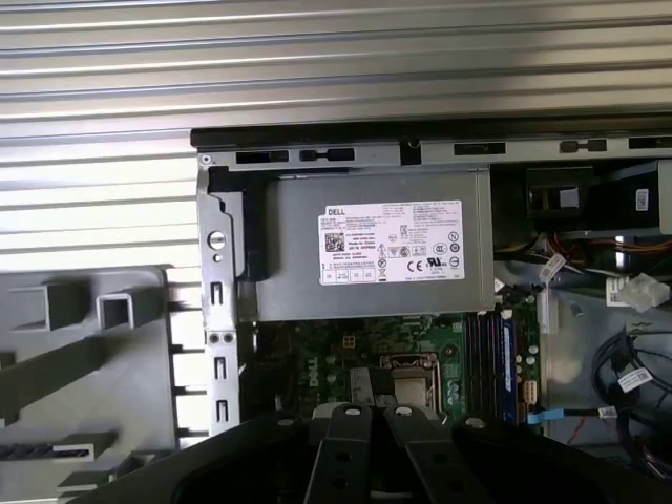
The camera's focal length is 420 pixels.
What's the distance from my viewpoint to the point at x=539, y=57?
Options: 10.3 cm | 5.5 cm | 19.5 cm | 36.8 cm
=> 36.8 cm
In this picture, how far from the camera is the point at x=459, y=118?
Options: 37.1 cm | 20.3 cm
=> 37.1 cm
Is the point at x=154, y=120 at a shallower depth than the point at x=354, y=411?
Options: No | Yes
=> No
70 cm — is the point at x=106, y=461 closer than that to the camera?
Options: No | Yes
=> Yes
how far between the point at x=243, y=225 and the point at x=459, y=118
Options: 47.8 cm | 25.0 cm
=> 25.0 cm
